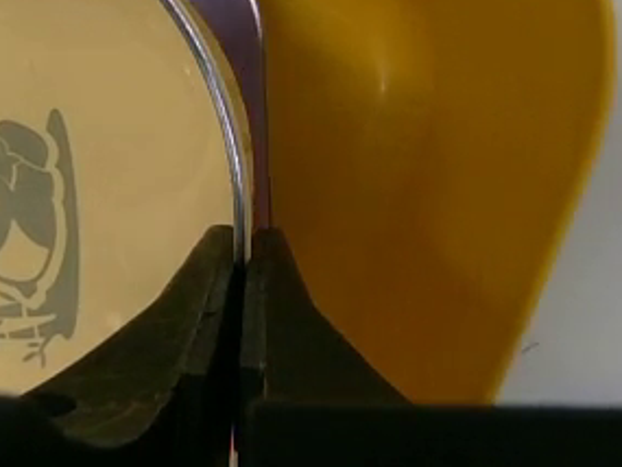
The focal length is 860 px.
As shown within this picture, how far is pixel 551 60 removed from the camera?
16.3 cm

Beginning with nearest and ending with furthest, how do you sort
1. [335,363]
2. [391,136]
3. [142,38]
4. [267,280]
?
1. [335,363]
2. [267,280]
3. [142,38]
4. [391,136]

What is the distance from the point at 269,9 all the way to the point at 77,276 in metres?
0.114

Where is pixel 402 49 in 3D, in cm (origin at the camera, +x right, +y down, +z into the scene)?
(2.7, -5.5, 25.1)

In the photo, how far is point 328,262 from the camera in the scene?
0.876ft

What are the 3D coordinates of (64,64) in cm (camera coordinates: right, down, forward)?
(-4.9, -3.3, 16.6)

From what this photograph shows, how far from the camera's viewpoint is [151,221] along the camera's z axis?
0.173 metres

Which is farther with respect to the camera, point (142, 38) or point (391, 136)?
point (391, 136)

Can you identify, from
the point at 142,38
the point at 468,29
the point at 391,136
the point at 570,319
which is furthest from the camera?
the point at 570,319

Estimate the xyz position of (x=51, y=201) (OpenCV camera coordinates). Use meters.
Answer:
(-0.054, -0.007, 0.175)

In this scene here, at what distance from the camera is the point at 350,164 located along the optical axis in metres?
0.264

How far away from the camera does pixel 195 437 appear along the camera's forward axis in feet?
0.133

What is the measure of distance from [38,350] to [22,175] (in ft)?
0.124

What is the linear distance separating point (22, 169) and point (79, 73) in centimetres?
2.4

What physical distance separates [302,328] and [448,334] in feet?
0.290

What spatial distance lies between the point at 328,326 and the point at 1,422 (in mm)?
67

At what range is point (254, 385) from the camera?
3.25 inches

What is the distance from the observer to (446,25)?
21.4 cm

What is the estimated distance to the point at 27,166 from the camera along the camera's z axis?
17.3 centimetres

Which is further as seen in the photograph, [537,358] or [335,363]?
[537,358]

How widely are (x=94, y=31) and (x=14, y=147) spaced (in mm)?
30

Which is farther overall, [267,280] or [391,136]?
[391,136]

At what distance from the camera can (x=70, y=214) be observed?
0.575ft
